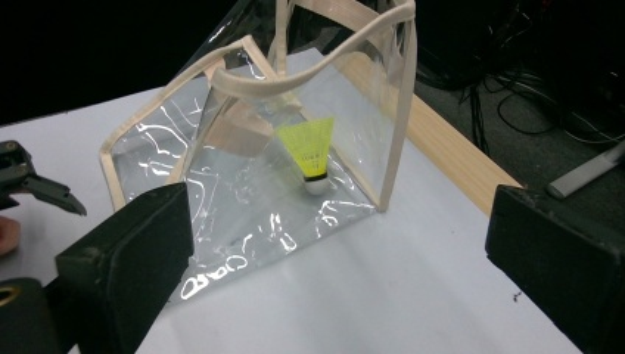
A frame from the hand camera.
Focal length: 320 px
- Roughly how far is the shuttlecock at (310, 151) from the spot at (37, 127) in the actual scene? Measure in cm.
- About 33.4 cm
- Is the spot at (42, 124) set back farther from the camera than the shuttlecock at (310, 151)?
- Yes
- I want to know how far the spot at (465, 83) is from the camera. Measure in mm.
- About 1535 mm
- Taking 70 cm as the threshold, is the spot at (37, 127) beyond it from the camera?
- No
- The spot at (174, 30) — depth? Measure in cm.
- About 111.7 cm
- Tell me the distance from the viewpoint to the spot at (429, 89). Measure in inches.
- About 61.0 in
